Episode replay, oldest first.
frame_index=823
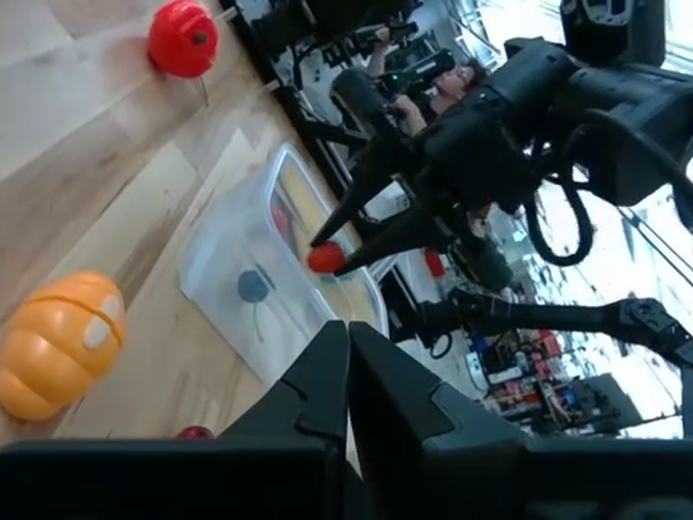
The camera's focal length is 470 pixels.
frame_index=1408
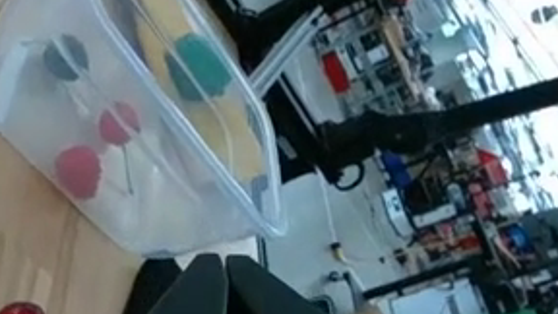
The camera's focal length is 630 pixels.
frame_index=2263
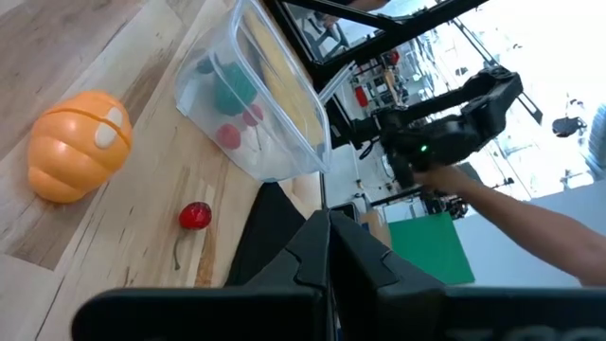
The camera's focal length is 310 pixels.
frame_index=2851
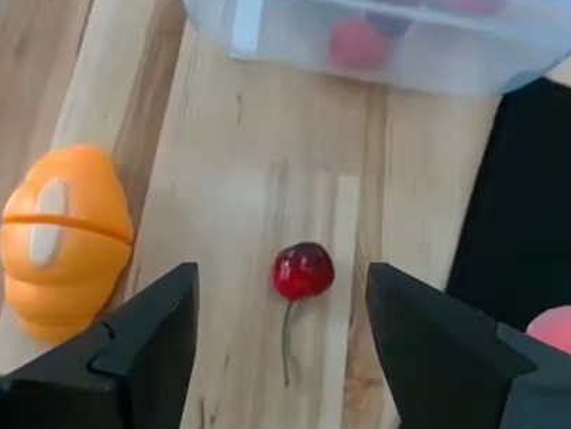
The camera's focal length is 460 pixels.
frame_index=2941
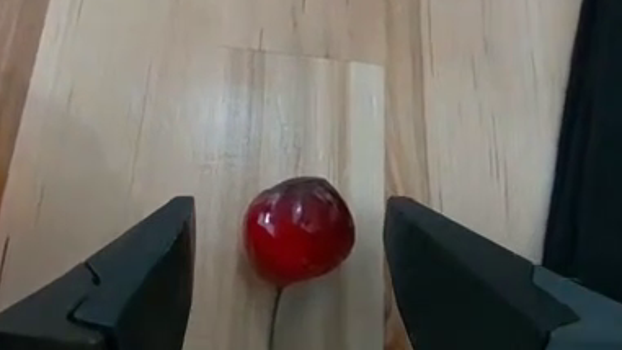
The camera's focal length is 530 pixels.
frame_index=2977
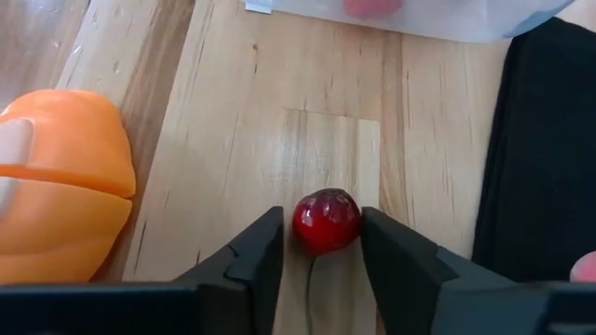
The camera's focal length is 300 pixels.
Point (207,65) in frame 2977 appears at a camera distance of 127 mm.
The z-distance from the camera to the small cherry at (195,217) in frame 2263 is 225 mm.
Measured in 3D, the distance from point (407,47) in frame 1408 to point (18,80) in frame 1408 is 4659 mm.
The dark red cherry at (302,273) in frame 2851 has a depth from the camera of 168 mm.
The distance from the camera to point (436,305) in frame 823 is 922 mm.
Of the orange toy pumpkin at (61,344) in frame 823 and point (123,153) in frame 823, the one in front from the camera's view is the orange toy pumpkin at (61,344) in frame 823.
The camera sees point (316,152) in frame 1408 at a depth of 908 mm.
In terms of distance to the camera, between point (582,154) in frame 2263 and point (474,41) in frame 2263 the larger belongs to point (474,41) in frame 2263.
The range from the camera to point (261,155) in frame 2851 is 196 mm.
